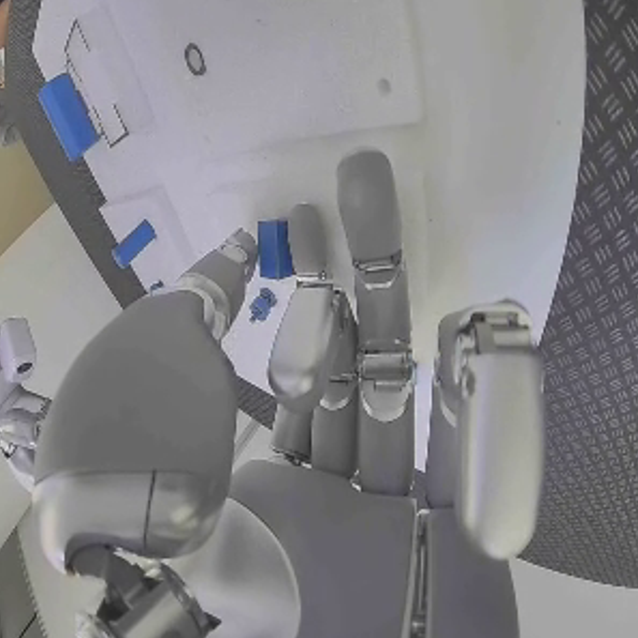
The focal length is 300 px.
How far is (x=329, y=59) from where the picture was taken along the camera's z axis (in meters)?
0.081

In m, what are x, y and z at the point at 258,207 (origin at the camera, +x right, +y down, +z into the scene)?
(-0.031, -0.048, 0.149)

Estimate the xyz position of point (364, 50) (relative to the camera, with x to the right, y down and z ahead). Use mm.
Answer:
(17, -65, 75)

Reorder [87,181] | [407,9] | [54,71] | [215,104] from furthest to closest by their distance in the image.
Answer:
[87,181] > [54,71] > [215,104] > [407,9]

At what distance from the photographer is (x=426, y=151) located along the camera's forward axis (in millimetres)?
91

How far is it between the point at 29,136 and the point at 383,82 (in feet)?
2.061

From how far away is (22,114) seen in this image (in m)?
0.273

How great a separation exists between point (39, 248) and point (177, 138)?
3.725 ft

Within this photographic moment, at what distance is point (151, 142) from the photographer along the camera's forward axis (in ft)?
0.532

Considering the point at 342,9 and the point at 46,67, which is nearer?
the point at 342,9

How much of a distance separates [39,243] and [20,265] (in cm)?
10.3

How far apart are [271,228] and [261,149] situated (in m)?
0.032

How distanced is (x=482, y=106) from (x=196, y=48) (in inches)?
4.46

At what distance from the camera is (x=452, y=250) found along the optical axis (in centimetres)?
11.0

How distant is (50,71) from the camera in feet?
0.520

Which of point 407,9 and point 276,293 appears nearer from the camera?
point 407,9

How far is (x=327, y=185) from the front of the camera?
119 mm

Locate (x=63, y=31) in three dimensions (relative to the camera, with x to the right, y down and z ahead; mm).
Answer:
(-190, -184, 122)

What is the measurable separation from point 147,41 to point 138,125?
0.044 m

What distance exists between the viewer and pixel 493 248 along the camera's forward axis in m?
0.100

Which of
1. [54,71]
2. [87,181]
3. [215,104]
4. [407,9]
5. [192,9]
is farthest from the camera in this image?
[87,181]

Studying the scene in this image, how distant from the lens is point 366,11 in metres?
0.067

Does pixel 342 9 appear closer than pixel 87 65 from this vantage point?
Yes
